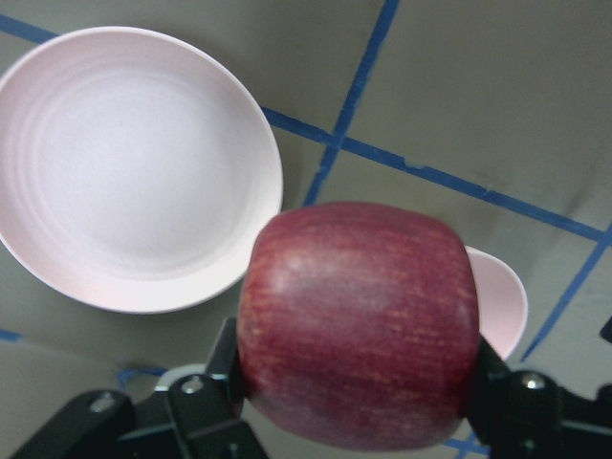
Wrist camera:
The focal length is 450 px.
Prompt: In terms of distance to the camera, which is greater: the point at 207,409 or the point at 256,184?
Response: point at 256,184

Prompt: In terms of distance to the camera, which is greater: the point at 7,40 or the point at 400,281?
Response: point at 7,40

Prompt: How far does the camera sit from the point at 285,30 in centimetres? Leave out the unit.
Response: 29.9

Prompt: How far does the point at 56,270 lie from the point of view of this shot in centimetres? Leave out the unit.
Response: 32.7

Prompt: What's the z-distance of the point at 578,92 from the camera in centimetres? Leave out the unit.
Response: 32.7

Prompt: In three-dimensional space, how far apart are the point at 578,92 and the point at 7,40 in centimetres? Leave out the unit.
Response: 39.6

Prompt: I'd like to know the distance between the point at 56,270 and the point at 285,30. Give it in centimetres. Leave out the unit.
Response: 23.7

